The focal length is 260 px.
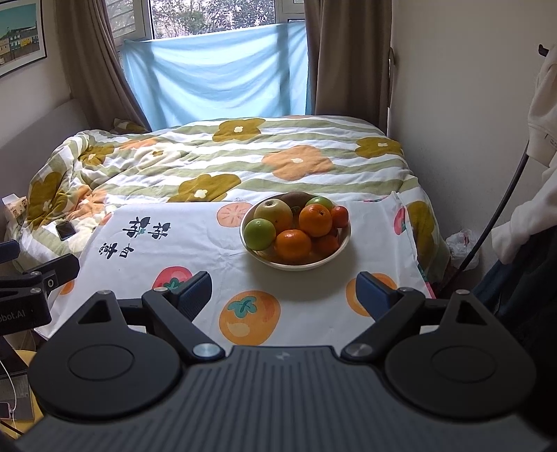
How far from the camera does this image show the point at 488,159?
64.9cm

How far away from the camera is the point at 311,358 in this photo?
0.06 metres

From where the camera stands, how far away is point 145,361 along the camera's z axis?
0.156 ft

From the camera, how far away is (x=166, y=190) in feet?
3.24

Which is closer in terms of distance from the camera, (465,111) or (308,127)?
(465,111)

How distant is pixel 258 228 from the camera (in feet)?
1.36

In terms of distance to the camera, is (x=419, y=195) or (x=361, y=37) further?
(x=361, y=37)

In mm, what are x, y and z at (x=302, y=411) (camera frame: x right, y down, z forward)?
(4, 37, 38)

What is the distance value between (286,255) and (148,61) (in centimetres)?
177.0

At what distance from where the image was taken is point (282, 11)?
1.26 meters

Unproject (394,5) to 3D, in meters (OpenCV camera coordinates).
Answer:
(0.642, -1.186, 1.004)

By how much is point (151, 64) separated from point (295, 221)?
1.68 meters

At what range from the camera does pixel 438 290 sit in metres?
0.77

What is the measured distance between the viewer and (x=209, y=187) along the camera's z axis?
3.124ft

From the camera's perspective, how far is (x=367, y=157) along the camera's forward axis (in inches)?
41.58

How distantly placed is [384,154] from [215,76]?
1213mm

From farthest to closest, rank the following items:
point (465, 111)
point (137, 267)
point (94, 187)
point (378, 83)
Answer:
point (378, 83) → point (94, 187) → point (465, 111) → point (137, 267)

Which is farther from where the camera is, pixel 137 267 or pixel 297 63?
pixel 297 63

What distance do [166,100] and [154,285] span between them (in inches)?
64.10

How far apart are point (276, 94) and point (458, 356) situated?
180.2cm

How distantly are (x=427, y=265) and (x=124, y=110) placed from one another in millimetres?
2047

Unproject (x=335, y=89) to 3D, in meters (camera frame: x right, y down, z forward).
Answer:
(0.333, -0.770, 1.442)

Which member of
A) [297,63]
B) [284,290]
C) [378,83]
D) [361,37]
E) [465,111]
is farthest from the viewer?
[297,63]
